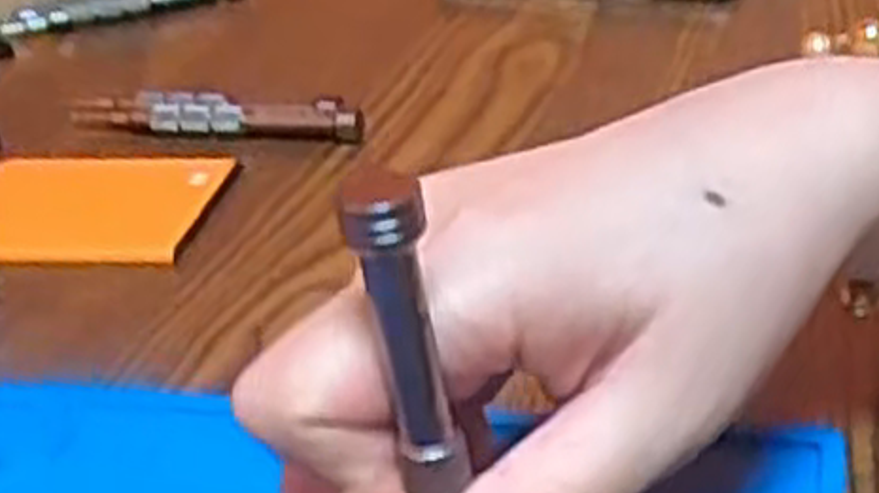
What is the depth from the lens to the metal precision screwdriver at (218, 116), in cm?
49.6
